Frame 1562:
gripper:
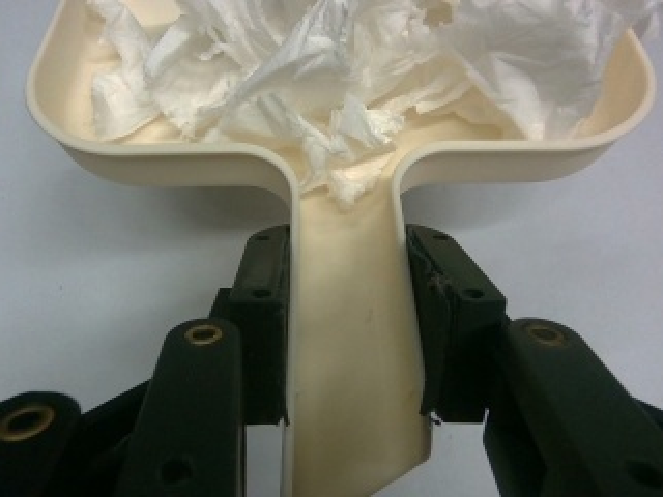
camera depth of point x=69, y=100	5 inches
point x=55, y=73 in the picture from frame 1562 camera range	5 inches
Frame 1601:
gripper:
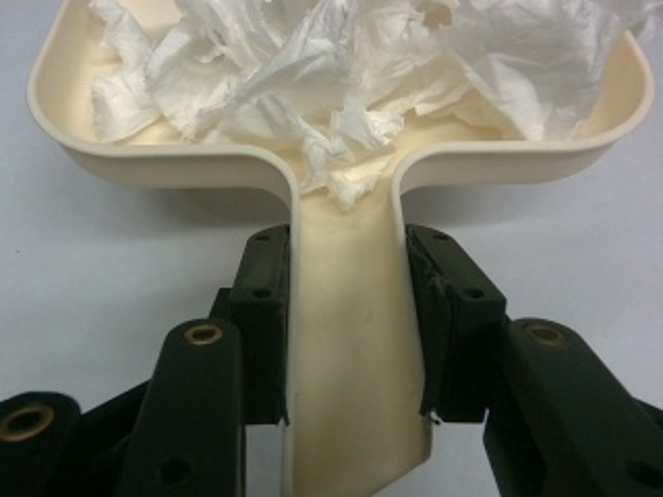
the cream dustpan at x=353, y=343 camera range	4 inches
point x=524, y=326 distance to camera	3 inches
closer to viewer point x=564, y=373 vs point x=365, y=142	point x=564, y=373
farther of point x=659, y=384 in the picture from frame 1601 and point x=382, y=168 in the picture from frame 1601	point x=659, y=384 in the picture from frame 1601
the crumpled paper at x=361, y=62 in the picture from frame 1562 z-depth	5 inches
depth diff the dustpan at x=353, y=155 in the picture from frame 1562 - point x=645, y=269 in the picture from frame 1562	-3 inches
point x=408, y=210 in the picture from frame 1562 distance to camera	8 inches
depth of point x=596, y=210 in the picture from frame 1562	8 inches
